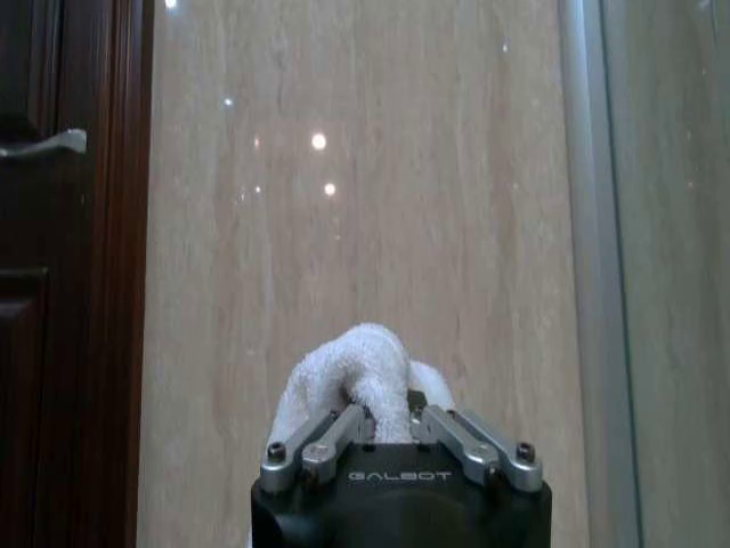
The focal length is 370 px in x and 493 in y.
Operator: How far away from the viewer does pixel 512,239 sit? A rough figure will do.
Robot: about 44 cm
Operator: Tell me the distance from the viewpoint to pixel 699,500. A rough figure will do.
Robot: about 39 cm
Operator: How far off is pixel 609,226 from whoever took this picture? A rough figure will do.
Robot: about 41 cm
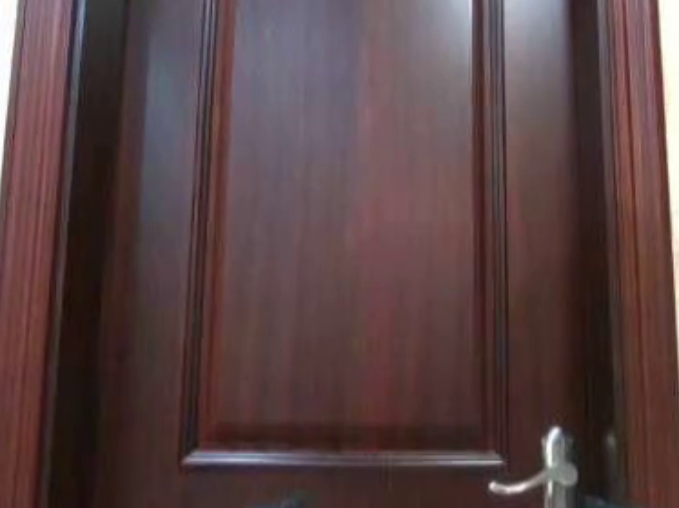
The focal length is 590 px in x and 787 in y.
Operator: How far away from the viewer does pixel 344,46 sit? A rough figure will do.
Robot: about 93 cm
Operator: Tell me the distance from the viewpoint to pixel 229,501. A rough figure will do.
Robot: about 81 cm
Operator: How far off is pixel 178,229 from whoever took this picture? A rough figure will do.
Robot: about 89 cm
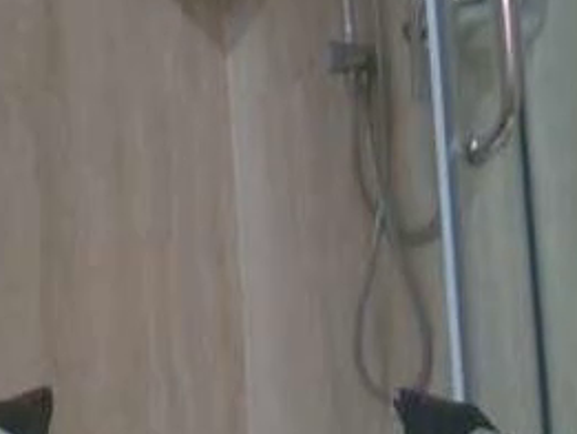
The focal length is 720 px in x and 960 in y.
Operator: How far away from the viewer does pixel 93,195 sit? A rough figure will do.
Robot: about 120 cm
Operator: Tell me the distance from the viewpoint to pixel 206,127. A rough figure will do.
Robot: about 136 cm
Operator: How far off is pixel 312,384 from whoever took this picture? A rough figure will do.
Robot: about 126 cm
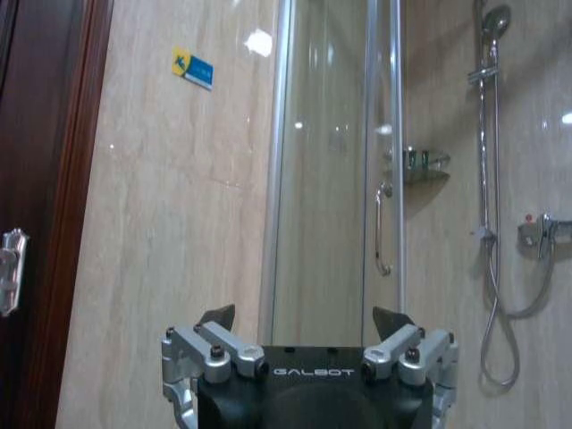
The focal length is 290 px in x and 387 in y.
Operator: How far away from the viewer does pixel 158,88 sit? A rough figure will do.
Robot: about 82 cm
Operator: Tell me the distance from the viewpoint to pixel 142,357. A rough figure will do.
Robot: about 74 cm
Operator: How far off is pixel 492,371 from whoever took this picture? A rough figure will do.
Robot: about 114 cm
